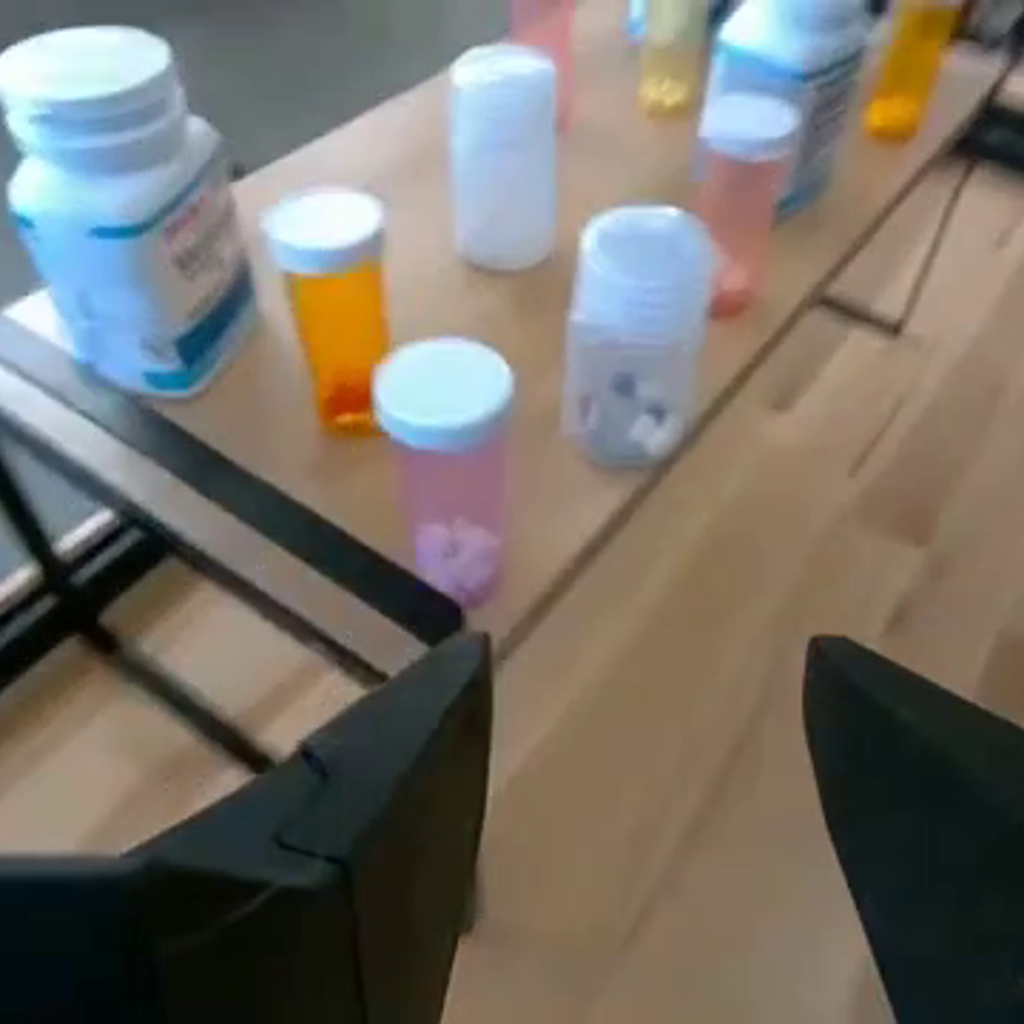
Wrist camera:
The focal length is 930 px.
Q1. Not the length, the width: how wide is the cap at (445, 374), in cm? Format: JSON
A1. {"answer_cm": 2.6}

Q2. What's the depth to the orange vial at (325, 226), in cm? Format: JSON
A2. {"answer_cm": 21.0}

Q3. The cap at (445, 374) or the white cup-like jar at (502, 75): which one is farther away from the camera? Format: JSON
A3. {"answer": "white cup-like jar"}

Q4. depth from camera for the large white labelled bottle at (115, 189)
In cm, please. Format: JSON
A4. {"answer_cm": 21.2}

